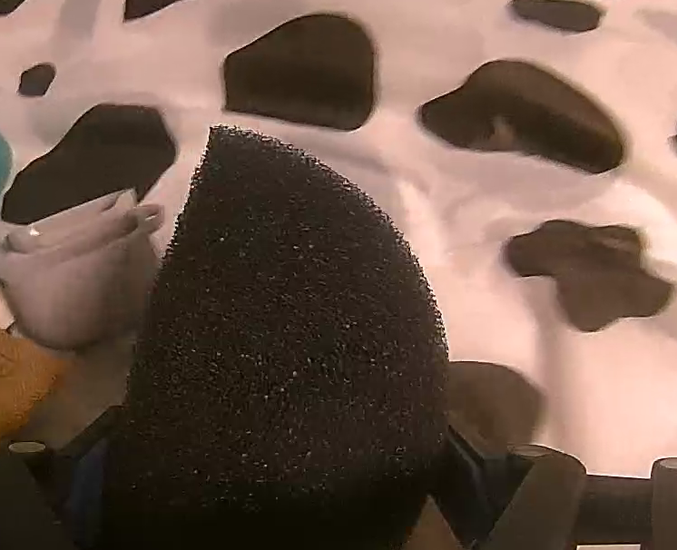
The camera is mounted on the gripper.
camera-to-spot at 53,339 distance: 21.2 centimetres
camera-to-spot at 497,390 distance: 21.3 centimetres
camera-to-spot at 65,119 distance: 29.2 centimetres
camera-to-spot at 231,3 distance: 31.1 centimetres
camera-to-spot at 78,137 distance: 28.2 centimetres
camera-to-spot at 544,536 distance: 7.3 centimetres
camera range to the spot at 63,83: 30.6 centimetres
Distance (the spot at 497,390, the spot at 231,3): 22.1 centimetres
